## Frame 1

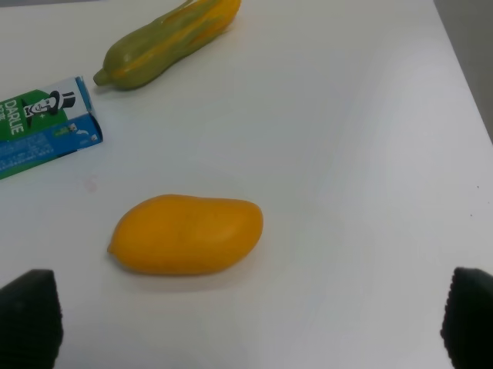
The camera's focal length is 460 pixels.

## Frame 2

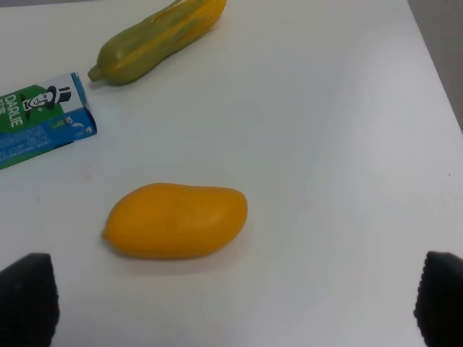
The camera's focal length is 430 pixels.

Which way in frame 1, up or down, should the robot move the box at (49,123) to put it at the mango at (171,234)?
down
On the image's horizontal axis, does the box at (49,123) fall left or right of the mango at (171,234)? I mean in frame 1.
left
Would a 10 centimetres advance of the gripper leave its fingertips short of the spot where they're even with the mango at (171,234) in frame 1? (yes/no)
yes
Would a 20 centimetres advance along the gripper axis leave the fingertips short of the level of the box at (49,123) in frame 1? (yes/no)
yes
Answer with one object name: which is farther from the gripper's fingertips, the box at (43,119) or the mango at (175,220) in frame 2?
box
